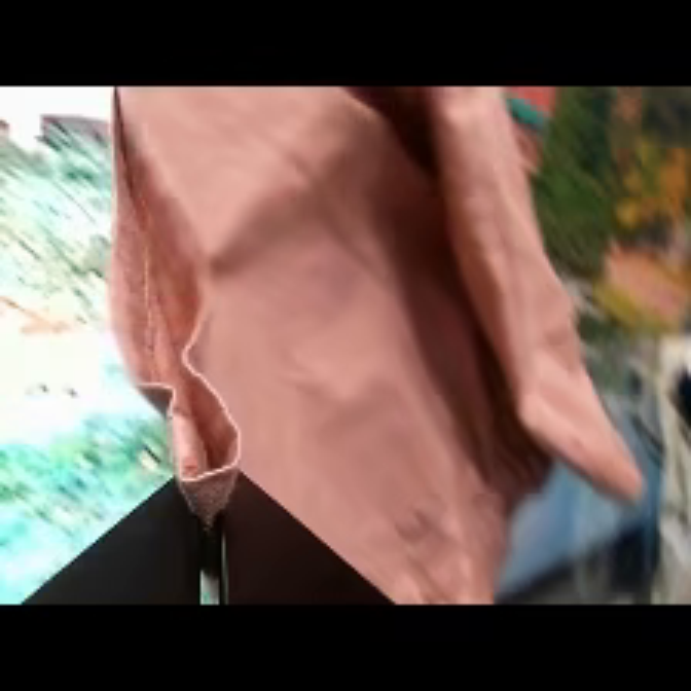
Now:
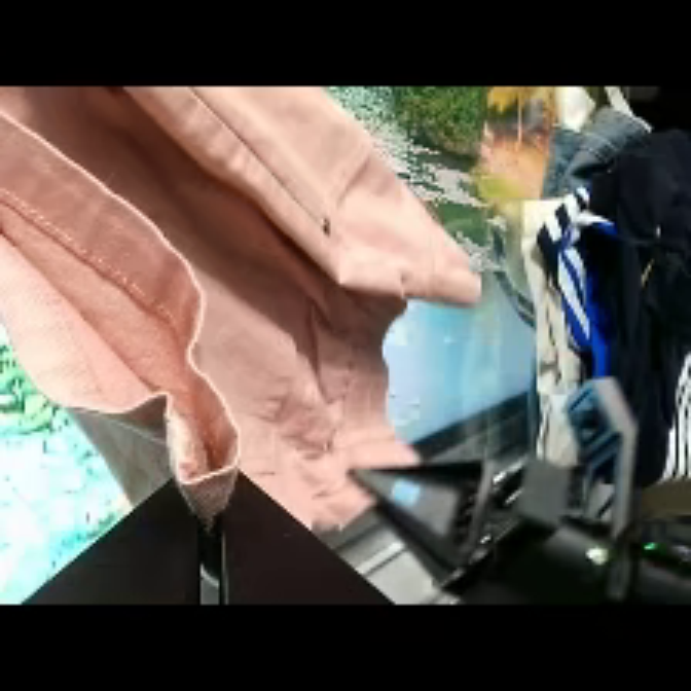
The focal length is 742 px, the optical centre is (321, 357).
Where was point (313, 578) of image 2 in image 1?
on the gripper
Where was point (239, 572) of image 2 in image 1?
on the gripper
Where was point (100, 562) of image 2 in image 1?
on the gripper
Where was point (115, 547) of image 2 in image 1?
on the gripper
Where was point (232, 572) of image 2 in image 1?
on the gripper
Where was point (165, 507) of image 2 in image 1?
on the gripper
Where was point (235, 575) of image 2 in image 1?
on the gripper
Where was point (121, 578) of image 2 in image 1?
on the gripper
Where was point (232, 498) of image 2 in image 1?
on the gripper
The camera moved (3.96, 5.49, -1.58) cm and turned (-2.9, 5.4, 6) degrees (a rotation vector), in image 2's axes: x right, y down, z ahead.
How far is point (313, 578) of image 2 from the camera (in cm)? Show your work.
In image 1: it moves with the camera, so can't triangulate
Depth: about 10.7 cm
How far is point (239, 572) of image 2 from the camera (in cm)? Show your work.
In image 1: it moves with the camera, so can't triangulate
Depth: about 10.9 cm
